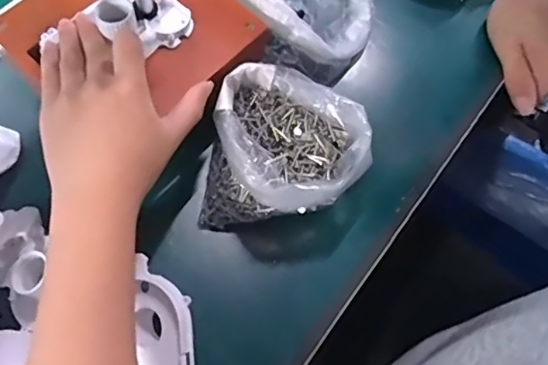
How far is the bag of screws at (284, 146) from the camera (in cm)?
40.6
